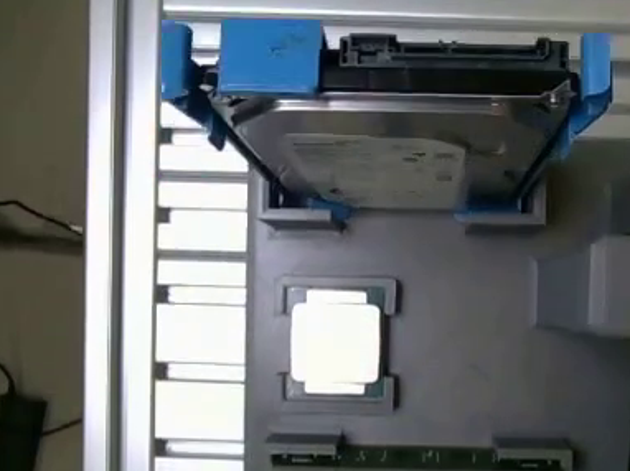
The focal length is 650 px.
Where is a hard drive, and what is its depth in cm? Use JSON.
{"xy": [376, 121], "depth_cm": 18.4}
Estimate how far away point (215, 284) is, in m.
0.331
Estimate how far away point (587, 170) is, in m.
0.317
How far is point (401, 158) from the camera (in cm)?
22.2
